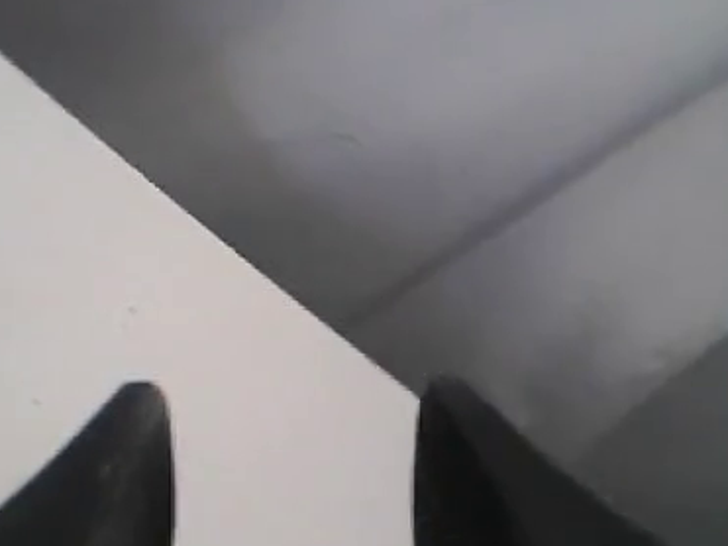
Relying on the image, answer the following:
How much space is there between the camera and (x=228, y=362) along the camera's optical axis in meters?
0.530

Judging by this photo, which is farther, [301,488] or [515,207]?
[515,207]

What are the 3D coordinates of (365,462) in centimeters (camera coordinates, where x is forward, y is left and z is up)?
(55.1, -0.1, -10.6)

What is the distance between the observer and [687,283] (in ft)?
2.357

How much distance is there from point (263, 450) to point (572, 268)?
0.323 meters

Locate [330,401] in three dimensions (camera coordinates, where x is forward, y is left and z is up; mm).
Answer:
(560, 19, -74)

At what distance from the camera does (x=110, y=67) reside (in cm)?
76.6

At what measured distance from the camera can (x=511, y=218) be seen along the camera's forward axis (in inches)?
29.85

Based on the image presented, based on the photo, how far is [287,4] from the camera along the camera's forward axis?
2.317ft

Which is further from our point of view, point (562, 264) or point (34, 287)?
point (562, 264)

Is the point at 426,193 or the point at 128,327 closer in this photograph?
the point at 128,327

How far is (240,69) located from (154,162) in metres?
0.124

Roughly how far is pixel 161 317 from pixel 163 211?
0.246 ft

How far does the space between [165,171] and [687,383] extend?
45.4cm

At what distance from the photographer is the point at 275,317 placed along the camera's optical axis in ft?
1.871

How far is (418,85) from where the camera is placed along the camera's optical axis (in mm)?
721

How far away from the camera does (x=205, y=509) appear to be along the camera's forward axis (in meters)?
0.471

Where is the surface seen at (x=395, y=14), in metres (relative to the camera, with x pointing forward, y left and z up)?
(0.695, -0.022, 0.186)

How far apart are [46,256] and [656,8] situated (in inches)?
16.38

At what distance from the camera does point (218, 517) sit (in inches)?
18.62

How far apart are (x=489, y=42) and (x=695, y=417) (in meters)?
0.347
